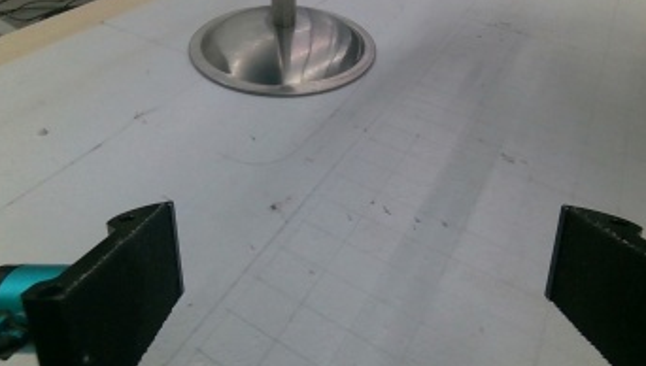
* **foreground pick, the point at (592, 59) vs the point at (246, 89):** point at (246, 89)
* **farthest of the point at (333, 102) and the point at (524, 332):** point at (333, 102)
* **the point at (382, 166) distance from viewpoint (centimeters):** 24.4
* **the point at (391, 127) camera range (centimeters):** 27.3
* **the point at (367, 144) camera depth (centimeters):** 25.8
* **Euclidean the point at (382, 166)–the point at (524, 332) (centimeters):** 11.5
